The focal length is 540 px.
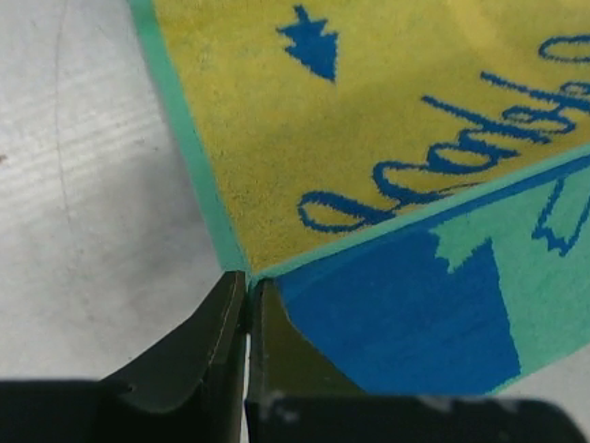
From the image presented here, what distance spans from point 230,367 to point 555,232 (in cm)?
25.7

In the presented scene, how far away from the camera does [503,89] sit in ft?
0.857

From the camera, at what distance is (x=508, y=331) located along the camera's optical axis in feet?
0.961

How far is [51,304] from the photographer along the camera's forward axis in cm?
22.6

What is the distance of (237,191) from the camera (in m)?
0.234

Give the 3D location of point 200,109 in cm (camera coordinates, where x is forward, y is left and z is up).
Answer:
(23.1, 4.1, 4.8)

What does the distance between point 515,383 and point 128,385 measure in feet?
0.907

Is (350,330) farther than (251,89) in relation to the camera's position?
Yes

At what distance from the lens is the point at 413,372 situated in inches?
10.90

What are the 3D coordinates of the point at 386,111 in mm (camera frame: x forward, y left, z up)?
(250, -42, 51)

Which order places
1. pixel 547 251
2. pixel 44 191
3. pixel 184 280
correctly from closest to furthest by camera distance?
pixel 44 191, pixel 184 280, pixel 547 251

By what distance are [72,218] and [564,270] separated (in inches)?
10.06

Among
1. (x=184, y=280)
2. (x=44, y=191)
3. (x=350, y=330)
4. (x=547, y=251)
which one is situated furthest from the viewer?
(x=547, y=251)

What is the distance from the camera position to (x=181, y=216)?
0.783 feet

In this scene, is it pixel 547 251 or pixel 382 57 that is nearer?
pixel 382 57

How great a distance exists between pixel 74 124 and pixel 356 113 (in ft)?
0.406

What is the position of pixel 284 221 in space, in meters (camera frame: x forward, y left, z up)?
(0.236, 0.005, 0.000)

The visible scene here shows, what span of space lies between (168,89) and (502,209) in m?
0.178

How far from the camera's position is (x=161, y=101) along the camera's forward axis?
0.758ft

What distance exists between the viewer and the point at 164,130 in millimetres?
233

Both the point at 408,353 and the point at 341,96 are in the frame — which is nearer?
the point at 341,96

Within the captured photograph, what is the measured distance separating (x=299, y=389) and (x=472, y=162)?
20.1cm

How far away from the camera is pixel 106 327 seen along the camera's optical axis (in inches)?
9.22
